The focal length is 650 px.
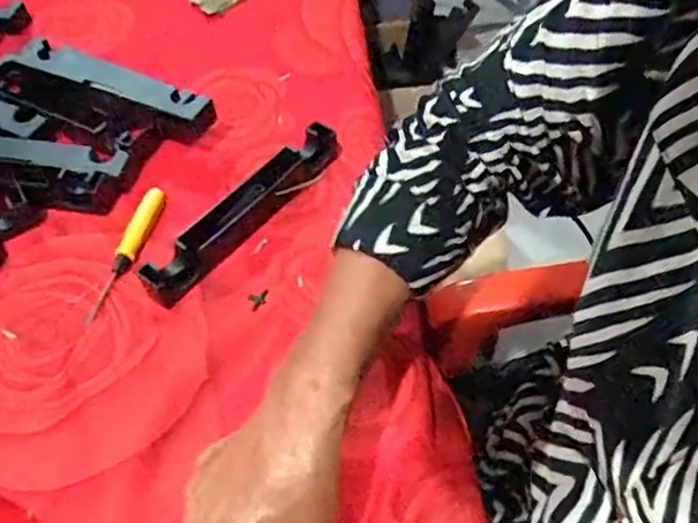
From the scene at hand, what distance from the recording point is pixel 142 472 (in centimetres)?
38.9

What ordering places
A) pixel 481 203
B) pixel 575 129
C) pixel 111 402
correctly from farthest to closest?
1. pixel 111 402
2. pixel 481 203
3. pixel 575 129

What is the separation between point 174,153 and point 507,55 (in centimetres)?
32.6

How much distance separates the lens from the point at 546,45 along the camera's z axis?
0.30m

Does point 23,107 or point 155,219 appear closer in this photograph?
point 155,219

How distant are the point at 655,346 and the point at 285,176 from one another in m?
0.34

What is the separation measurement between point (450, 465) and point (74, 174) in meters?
0.37

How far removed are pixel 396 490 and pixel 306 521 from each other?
0.303ft

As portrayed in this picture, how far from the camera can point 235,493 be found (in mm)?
294

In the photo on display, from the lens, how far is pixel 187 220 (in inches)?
21.03

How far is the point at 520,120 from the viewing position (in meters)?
0.33

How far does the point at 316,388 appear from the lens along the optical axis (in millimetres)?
299

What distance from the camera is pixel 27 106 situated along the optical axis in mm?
570

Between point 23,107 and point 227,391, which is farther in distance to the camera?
point 23,107

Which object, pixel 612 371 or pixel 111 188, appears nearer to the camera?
pixel 612 371

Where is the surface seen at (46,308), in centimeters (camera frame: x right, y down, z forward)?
(-22.6, 3.5, 48.5)

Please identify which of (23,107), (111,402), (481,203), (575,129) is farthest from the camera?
(23,107)

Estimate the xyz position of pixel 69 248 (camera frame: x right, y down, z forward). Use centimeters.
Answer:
(-22.2, -1.1, 51.5)

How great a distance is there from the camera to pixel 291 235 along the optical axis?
51.7cm

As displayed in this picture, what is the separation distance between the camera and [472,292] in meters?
0.48

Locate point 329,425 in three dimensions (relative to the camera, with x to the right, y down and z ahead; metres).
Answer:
(-0.009, 0.075, 0.295)

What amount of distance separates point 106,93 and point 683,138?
47.7 cm

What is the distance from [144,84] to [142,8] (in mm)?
238
